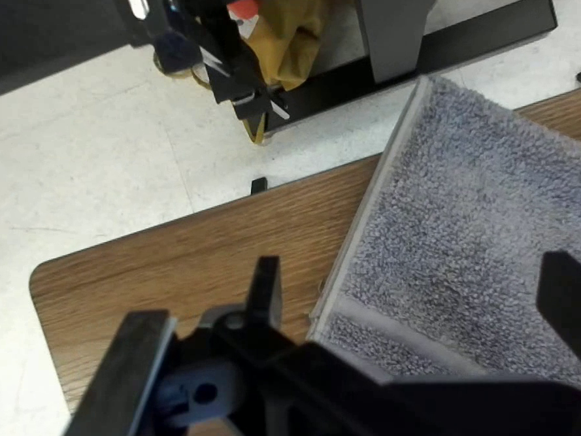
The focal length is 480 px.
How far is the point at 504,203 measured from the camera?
26.5 centimetres

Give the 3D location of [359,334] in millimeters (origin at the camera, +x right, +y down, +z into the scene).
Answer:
(41, 70, 283)

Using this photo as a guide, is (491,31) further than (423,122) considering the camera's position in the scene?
Yes

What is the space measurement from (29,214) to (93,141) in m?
0.233

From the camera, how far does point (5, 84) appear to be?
26.0 cm

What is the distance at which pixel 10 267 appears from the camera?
118.1 cm

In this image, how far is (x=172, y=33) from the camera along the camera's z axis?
0.188 m

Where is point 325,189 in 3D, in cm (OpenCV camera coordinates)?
(2.3, -1.8, 30.3)

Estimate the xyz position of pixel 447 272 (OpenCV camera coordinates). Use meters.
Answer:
(0.093, 0.032, 0.276)

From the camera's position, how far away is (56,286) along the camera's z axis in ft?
1.142

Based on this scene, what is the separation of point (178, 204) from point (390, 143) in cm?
86.4

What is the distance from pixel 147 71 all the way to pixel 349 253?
3.037ft

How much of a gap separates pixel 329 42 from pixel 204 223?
772 millimetres

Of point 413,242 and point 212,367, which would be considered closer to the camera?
point 212,367

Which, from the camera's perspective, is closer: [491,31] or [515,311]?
[515,311]

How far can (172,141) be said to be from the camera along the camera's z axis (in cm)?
107.7

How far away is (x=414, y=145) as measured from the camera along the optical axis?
268 millimetres

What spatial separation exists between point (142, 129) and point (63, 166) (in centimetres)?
20.3

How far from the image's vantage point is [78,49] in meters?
0.248

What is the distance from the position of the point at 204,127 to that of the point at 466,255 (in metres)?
0.873

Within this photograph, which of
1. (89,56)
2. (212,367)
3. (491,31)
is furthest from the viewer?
(491,31)

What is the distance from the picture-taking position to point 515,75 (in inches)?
37.30

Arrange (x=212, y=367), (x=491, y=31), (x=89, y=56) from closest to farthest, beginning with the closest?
(x=212, y=367) < (x=89, y=56) < (x=491, y=31)
